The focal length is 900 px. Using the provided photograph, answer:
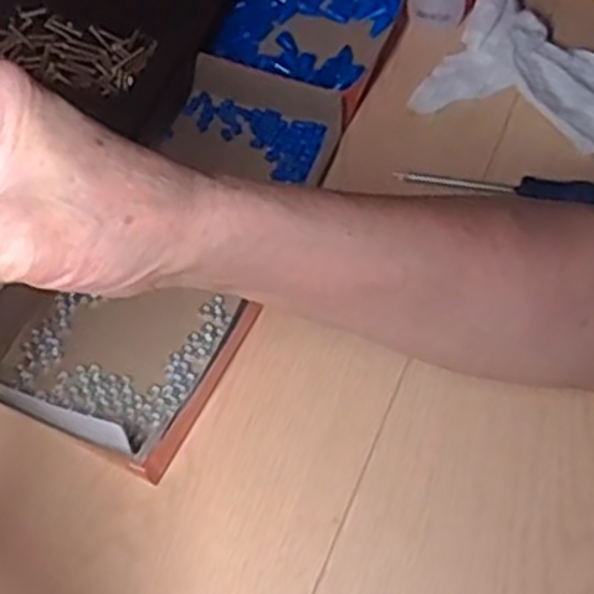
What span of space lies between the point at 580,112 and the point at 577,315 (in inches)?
7.93

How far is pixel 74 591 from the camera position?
1.411 feet

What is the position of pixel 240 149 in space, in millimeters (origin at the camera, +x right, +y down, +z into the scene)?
(-35, -91, 549)

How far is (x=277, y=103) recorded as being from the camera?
54.5 cm

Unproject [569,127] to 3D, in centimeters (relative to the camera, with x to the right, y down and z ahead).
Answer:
(16.3, -10.1, 53.6)

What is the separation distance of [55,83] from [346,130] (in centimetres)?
19.2

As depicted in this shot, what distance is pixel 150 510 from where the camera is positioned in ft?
1.463

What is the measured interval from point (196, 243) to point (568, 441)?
0.785 ft

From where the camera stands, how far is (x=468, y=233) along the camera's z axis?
1.215ft

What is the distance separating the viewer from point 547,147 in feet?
1.762

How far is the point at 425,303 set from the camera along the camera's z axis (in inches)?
14.61

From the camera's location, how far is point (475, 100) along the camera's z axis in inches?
21.64

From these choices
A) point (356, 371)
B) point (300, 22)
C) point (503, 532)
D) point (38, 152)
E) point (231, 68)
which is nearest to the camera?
point (38, 152)

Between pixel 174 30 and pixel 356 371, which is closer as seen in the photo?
pixel 356 371

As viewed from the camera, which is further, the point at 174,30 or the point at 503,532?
the point at 174,30

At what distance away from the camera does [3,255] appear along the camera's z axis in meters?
0.278

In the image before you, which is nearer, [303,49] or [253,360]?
[253,360]

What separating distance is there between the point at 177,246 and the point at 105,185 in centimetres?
3.3

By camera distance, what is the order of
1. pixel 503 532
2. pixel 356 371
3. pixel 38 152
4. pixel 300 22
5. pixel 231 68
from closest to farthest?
1. pixel 38 152
2. pixel 503 532
3. pixel 356 371
4. pixel 231 68
5. pixel 300 22

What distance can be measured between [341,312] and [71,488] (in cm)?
17.1

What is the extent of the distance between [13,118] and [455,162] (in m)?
0.329

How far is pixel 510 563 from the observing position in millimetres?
429

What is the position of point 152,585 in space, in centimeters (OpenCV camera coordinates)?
(-6.9, 13.6, 43.2)
